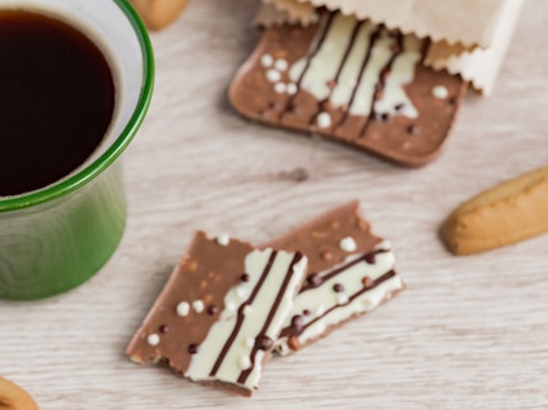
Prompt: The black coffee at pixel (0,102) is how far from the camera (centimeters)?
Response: 44.8 centimeters, roughly.

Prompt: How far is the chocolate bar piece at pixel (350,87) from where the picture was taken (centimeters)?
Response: Close to 51.0 centimeters.

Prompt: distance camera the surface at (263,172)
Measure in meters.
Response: Its depth is about 0.502 meters.

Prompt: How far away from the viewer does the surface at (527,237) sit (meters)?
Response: I'd estimate 0.481 meters.

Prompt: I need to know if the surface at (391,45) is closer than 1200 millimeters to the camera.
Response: yes

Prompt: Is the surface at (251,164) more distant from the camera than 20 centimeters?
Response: yes

